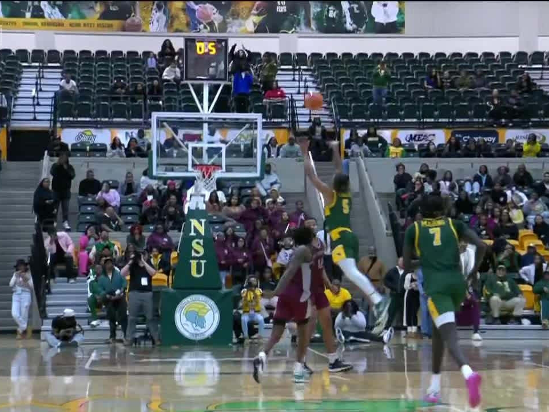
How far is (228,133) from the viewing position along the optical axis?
65.5ft

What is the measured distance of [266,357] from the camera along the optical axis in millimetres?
12789

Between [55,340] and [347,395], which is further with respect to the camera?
[55,340]

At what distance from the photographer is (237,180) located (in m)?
21.4

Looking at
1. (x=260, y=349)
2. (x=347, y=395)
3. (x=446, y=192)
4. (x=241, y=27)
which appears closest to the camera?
(x=347, y=395)

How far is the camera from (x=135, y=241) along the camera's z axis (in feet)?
77.0

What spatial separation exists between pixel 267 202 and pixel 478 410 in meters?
15.7

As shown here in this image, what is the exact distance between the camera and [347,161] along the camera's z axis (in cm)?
2814

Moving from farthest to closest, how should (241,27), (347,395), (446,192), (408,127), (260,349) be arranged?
(241,27) > (408,127) > (446,192) > (260,349) > (347,395)

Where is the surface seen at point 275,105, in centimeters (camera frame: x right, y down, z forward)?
(4, -301, 3195)

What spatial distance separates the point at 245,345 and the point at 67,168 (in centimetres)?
830

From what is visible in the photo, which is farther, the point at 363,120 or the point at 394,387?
the point at 363,120

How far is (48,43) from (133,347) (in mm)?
21640

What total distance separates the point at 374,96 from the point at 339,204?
67.5ft

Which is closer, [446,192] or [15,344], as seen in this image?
[15,344]

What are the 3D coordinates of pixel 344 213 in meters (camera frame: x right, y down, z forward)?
(0.84, 0.09, 12.90)

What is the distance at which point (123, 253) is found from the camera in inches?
928

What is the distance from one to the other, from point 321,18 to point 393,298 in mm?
20613

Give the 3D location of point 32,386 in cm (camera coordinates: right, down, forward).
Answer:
(-298, 222, 1318)

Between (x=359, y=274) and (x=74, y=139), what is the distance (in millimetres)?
19340

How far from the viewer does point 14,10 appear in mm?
38784

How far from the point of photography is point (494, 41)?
41462 mm

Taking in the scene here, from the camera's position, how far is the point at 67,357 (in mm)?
17525
